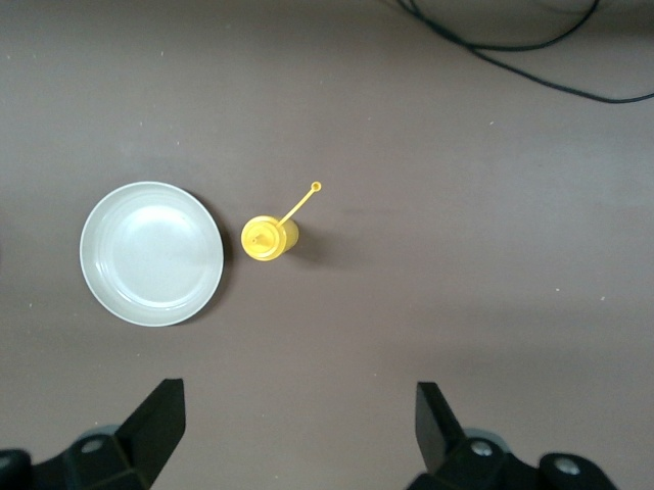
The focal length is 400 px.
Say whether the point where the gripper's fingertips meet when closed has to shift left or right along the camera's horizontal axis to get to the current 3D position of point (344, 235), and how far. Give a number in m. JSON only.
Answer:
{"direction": "right", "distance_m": 0.032}

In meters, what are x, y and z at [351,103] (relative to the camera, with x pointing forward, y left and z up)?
(0.540, -0.029, 0.196)

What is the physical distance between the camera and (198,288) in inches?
21.66

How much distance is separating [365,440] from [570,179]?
0.47 m

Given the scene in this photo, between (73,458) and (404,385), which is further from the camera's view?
(404,385)

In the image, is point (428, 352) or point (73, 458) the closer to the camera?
point (73, 458)

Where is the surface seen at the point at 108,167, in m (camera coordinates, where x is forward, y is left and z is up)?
(0.554, 0.312, 0.111)

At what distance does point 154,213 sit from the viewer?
549mm

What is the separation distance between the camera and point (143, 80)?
1.787 ft

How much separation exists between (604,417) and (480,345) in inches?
8.18

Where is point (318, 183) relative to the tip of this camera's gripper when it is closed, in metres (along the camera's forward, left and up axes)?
(0.375, 0.004, 0.146)

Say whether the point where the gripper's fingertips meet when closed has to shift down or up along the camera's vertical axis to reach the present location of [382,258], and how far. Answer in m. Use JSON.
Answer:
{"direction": "up", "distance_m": 0.043}

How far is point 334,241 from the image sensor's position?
0.55 metres

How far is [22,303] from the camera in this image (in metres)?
0.57

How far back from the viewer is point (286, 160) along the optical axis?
546 mm

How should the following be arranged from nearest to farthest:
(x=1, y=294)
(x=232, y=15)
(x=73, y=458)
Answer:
(x=73, y=458)
(x=232, y=15)
(x=1, y=294)

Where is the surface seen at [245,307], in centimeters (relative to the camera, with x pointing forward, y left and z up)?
(56.2, 11.9, -8.7)

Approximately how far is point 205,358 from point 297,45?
0.46 meters

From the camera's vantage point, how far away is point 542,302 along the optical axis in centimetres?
55.2

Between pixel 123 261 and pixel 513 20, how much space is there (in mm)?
632

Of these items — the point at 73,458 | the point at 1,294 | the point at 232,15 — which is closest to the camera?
the point at 73,458

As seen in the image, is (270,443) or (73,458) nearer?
(73,458)

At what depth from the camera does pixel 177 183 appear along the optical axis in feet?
1.81

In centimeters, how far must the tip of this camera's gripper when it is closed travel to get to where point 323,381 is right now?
42.5

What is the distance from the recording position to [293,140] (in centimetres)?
54.4

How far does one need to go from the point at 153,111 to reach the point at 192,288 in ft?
0.83

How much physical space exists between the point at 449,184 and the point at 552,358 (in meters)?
0.29
